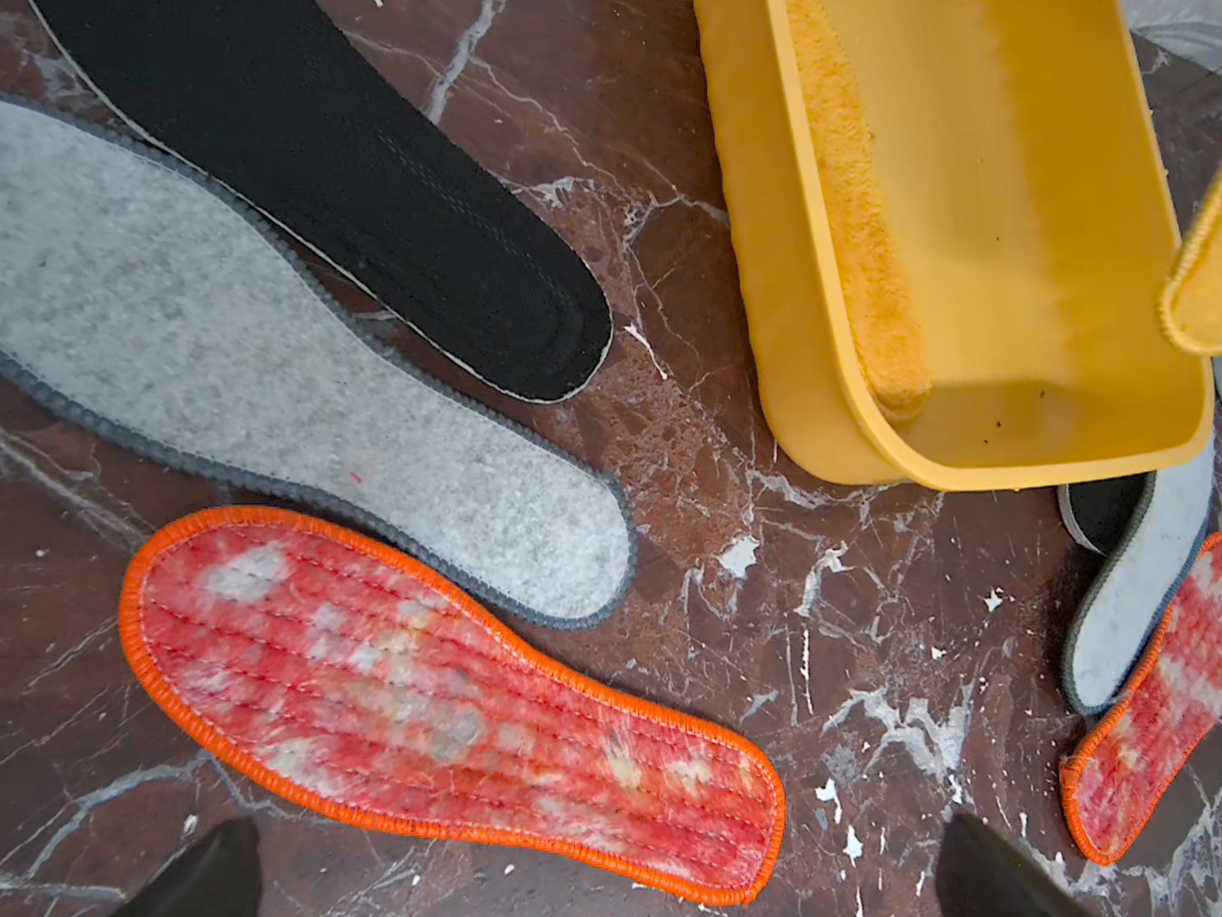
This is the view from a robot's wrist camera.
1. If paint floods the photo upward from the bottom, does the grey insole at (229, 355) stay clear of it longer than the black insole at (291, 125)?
no
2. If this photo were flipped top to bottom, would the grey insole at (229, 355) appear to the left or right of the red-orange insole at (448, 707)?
left
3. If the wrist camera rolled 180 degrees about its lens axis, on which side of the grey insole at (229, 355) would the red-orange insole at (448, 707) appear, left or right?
left
